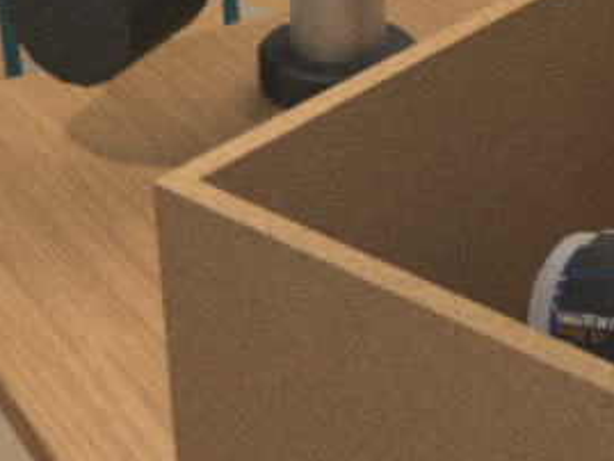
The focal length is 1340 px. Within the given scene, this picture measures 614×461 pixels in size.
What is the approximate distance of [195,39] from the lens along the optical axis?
1.105m

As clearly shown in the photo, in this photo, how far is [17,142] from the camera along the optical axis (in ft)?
3.131

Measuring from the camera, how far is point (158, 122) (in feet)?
3.211

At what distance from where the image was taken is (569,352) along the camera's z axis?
37.2cm

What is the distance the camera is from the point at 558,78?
0.636 meters

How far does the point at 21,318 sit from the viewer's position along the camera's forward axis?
771 millimetres

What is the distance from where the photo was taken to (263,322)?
1.470ft

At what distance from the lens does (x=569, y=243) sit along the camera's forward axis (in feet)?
1.934
